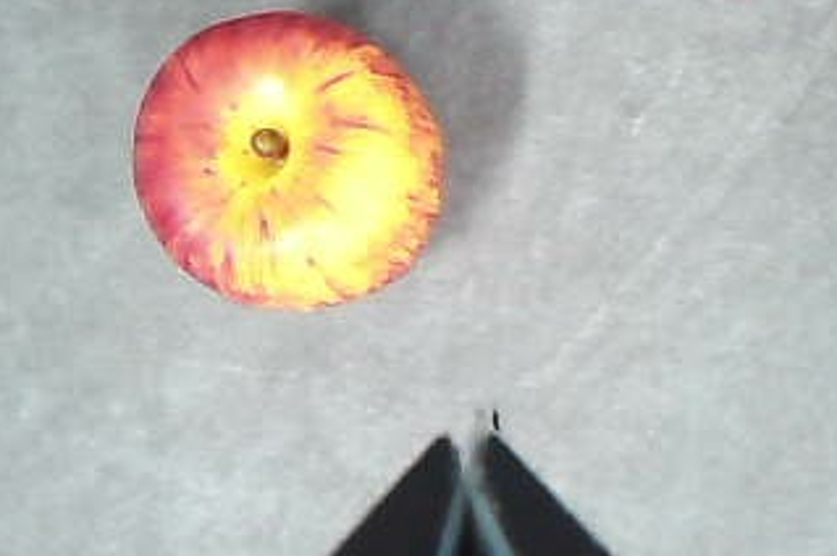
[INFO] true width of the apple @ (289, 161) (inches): 3.0
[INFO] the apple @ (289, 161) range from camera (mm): 282
